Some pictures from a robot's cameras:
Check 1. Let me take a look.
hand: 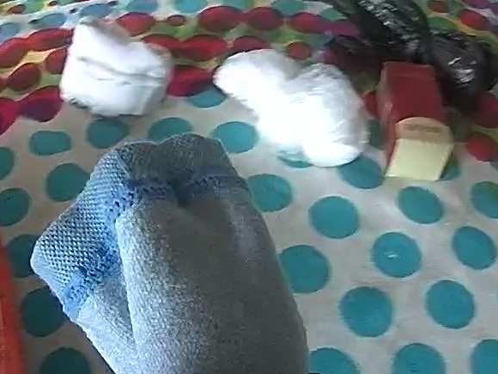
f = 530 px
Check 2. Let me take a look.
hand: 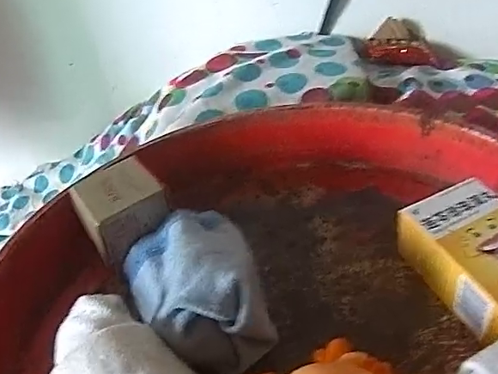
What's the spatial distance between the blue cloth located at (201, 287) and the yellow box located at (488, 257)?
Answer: approx. 128mm
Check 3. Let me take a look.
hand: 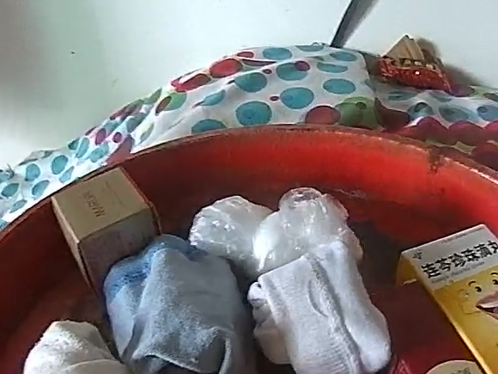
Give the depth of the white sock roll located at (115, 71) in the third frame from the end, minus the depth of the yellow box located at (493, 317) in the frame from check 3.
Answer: 51mm
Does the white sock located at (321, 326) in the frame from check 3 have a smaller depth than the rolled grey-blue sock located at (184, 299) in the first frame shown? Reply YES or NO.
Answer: NO
